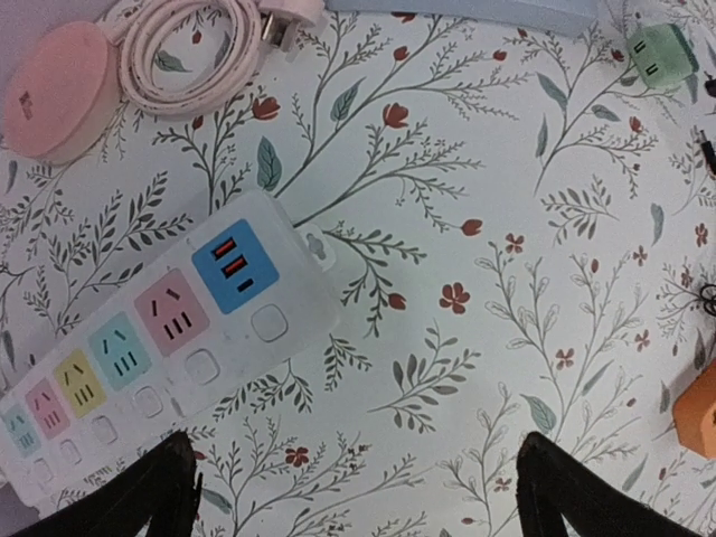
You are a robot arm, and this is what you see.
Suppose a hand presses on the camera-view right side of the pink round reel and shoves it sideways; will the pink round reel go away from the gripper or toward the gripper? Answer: away from the gripper
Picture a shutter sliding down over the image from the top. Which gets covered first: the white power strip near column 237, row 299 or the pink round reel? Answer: the pink round reel
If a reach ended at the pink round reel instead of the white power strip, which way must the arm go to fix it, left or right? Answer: right
